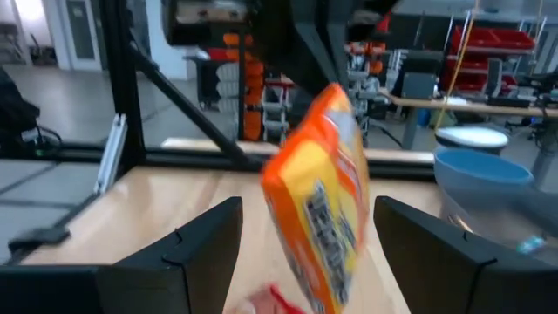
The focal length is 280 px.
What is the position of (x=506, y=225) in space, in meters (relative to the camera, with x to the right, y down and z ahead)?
(0.351, 0.105, 0.431)

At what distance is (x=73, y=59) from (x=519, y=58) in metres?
7.260

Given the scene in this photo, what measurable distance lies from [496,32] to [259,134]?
4.028 metres

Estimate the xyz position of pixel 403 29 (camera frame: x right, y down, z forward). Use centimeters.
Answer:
(191.0, -200.5, 433.8)

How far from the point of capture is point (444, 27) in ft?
14.143

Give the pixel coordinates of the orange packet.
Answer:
(323, 209)

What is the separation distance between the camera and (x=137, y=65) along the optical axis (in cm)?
49.9

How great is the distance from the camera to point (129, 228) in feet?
1.276

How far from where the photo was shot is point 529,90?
106.51 inches

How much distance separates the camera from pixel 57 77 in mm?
4979

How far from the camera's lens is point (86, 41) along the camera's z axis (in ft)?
15.928

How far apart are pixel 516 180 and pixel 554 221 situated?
0.277 feet

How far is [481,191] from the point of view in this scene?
1.460 feet

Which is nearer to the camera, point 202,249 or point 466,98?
point 202,249

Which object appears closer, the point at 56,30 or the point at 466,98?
the point at 466,98

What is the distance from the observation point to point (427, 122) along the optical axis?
12.111ft

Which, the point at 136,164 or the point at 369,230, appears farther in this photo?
the point at 136,164

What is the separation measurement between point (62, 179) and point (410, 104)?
9.041 ft
